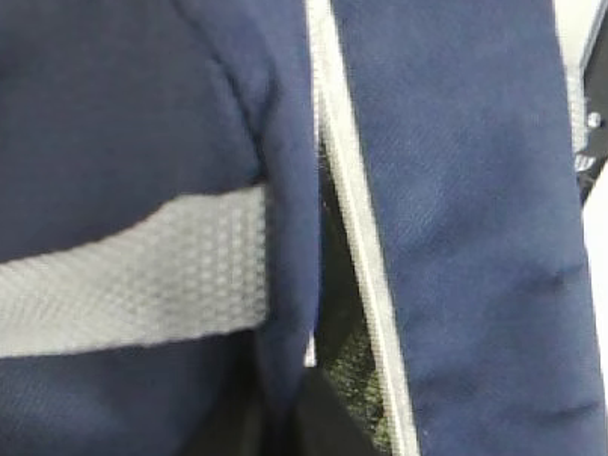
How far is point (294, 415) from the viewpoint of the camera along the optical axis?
0.099 meters

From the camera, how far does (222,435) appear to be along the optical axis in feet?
0.300

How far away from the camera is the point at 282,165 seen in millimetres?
100

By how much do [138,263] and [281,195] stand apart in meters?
0.022

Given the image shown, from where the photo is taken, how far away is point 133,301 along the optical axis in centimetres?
10.4

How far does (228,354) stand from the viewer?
11.0 cm

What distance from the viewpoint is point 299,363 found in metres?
0.107

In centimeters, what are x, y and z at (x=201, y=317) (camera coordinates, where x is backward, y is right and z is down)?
(-10.3, -1.4, 1.3)

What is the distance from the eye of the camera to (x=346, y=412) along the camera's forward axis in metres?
0.100

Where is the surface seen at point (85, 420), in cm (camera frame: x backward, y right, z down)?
(-11.8, -3.5, 3.1)

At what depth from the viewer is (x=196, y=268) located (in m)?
0.101

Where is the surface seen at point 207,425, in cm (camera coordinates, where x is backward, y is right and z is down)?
(-9.4, -1.2, 2.5)

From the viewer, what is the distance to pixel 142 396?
114 mm
